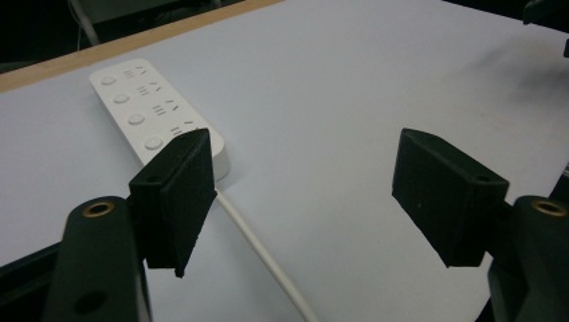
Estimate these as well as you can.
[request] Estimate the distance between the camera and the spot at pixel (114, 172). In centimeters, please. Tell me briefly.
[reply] Approximately 27.3 centimeters.
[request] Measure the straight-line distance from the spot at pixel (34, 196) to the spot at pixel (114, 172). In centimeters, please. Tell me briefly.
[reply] Close to 6.6 centimeters.
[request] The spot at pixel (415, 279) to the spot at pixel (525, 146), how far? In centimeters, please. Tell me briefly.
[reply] Looks like 20.8 centimeters.
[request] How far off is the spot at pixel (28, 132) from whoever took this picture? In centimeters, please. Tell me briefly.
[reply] Around 30.8 centimeters.
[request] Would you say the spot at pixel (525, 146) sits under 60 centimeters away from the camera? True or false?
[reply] true
